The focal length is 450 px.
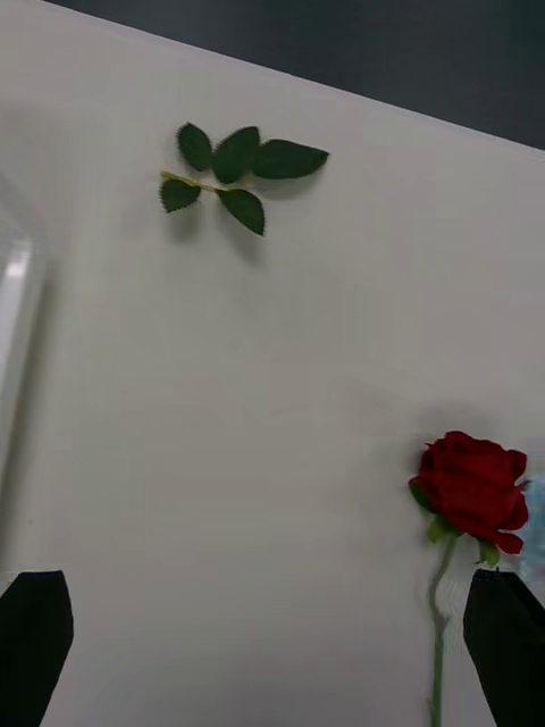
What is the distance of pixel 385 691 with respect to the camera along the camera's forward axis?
322mm

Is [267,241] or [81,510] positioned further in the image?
[267,241]

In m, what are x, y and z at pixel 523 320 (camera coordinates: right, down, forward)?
(0.232, -0.039, 0.403)

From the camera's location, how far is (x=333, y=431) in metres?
0.34

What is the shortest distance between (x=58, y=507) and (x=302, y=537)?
0.555ft

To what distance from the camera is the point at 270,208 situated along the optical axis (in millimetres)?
358

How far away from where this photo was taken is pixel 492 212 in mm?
413

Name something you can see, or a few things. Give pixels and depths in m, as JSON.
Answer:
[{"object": "red flower", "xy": [470, 489], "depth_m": 0.305}]

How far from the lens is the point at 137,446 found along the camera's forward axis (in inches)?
12.07

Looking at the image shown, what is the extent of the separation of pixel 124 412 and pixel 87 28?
0.30m

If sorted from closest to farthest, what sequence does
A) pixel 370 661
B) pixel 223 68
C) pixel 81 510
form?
pixel 81 510
pixel 370 661
pixel 223 68

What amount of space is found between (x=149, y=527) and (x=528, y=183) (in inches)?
18.07

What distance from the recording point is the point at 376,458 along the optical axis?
348 millimetres

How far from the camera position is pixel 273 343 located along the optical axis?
0.34 meters

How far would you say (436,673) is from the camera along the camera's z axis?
1.094 ft

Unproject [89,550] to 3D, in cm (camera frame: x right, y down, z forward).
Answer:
(-11.8, 12.2, 28.9)

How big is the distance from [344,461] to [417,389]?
0.287ft

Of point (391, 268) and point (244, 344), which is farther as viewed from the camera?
point (391, 268)
